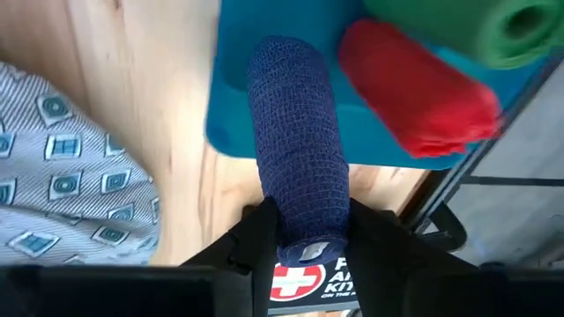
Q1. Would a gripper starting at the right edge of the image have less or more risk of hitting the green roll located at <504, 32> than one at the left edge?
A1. More

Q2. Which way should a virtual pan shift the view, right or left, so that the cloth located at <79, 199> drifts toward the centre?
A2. Left

